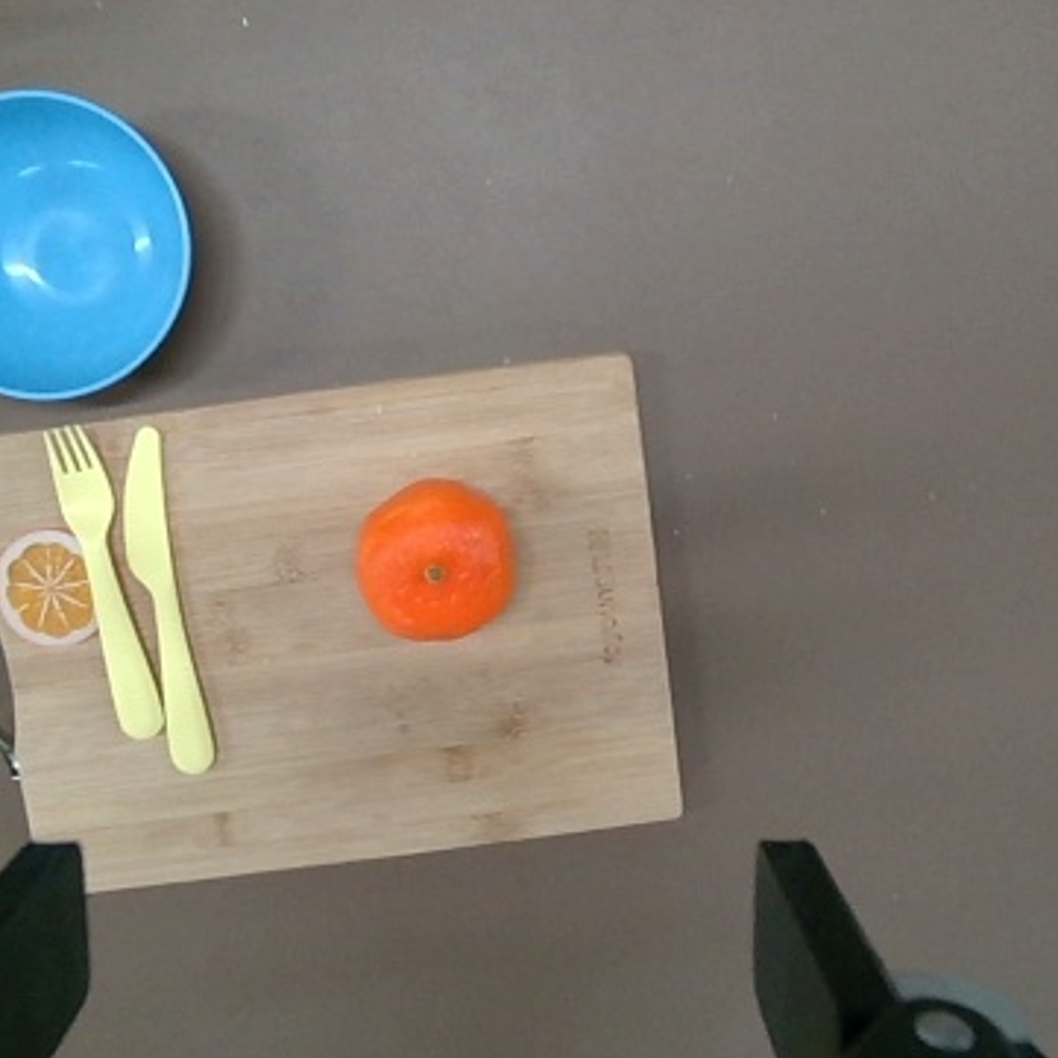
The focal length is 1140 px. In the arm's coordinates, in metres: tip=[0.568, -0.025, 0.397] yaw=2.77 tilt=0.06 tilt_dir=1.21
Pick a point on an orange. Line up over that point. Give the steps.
Orange: at (438, 572)
Spot straight below the gripper: (474, 445)
Offset right in the image ≈ -0.016 m
Offset up in the image ≈ -0.047 m
Image right, in the arm's axes = (cos(yaw), sin(yaw)) = (cos(2.77), sin(2.77)) = (-0.932, 0.363)
Image up, in the arm's axes = (-sin(yaw), cos(yaw)) = (-0.363, -0.932)
Move = offset right × image right + offset up × image up = -0.016 × (-0.932, 0.363) + (-0.047) × (-0.363, -0.932) = (0.032, 0.038) m
New position = tip + move = (0.568, -0.025) + (0.032, 0.038) = (0.600, 0.013) m
Distance to move = √(0.032² + 0.038²) = 0.050 m
Lined up to begin with (within 0.02 m)? 0.050 ≥ 0.02, so no
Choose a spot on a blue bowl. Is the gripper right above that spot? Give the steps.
Blue bowl: at (33, 235)
Spot straight below the gripper: (474, 445)
Offset right in the image ≈ -0.205 m
Offset up in the image ≈ 0.102 m
Image right, in the arm's axes = (cos(yaw), sin(yaw)) = (cos(2.77), sin(2.77)) = (-0.932, 0.363)
Image up, in the arm's axes = (-sin(yaw), cos(yaw)) = (-0.363, -0.932)
Move = offset right × image right + offset up × image up = -0.205 × (-0.932, 0.363) + 0.102 × (-0.363, -0.932) = (0.154, -0.169) m
New position = tip + move = (0.568, -0.025) + (0.154, -0.169) = (0.722, -0.194) m
Distance to move = √(0.154² + (-0.169)²) = 0.229 m
Lined up (within 0.02 m)? 0.229 ≥ 0.02, so no
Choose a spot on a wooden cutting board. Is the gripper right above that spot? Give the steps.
Wooden cutting board: at (373, 745)
Spot straight below the gripper: (474, 445)
Offset right in the image ≈ -0.053 m
Offset up in the image ≈ -0.150 m
Image right, in the arm's axes = (cos(yaw), sin(yaw)) = (cos(2.77), sin(2.77)) = (-0.932, 0.363)
Image up, in the arm's axes = (-sin(yaw), cos(yaw)) = (-0.363, -0.932)
Move = offset right × image right + offset up × image up = -0.053 × (-0.932, 0.363) + (-0.150) × (-0.363, -0.932) = (0.104, 0.121) m
New position = tip + move = (0.568, -0.025) + (0.104, 0.121) = (0.672, 0.096) m
Distance to move = √(0.104² + 0.121²) = 0.160 m
Lined up (within 0.02 m)? 0.160 ≥ 0.02, so no
